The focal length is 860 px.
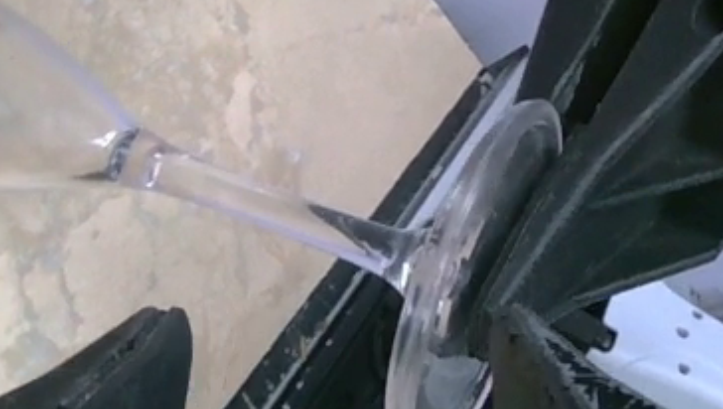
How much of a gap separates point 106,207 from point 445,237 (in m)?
0.30

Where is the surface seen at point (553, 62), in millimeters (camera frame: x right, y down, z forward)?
(40, -29, 176)

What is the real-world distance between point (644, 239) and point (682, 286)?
569 millimetres

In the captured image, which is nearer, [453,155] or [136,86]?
[136,86]

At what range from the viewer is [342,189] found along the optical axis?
1.748 feet

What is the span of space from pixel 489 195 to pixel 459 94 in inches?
19.01

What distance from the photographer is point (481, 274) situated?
0.17 meters

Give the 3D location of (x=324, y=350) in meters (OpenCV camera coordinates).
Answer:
(-0.020, 0.082, 0.483)

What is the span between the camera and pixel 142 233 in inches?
17.09

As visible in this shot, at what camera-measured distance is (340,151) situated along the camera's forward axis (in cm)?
54.0

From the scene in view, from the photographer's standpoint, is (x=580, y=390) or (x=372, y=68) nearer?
(x=580, y=390)

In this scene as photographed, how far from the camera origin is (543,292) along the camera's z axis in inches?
6.76

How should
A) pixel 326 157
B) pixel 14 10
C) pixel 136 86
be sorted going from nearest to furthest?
pixel 14 10 < pixel 136 86 < pixel 326 157

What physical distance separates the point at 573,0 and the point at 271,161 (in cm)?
33.8

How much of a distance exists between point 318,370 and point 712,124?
0.32 meters

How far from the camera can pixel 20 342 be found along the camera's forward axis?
0.38m

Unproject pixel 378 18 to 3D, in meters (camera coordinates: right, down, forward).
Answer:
(0.012, -0.131, 0.601)

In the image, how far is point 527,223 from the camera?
0.16 metres

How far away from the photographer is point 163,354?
136mm

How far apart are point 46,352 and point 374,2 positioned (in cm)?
33.6

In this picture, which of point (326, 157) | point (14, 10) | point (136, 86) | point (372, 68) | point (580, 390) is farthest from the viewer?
point (372, 68)

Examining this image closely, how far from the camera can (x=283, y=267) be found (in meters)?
0.48
